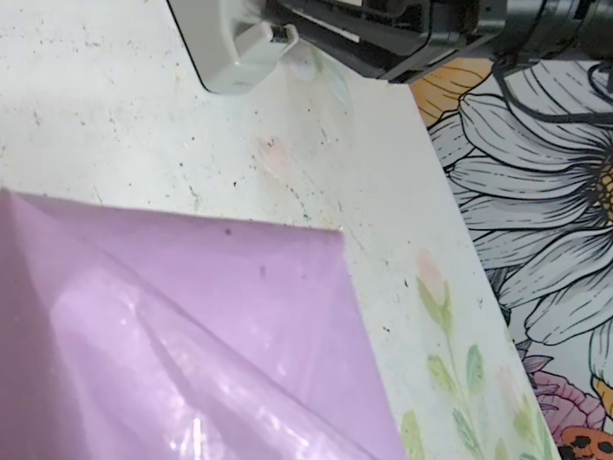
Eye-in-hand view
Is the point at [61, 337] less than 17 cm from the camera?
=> yes
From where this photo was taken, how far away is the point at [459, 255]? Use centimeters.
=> Around 61.4 cm.
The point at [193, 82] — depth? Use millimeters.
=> The point at [193, 82] sits about 359 mm away.
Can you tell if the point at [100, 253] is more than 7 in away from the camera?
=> no
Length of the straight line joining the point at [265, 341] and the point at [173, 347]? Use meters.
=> Roughly 0.023 m in a straight line.
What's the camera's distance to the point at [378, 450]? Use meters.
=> The depth is 0.121 m.
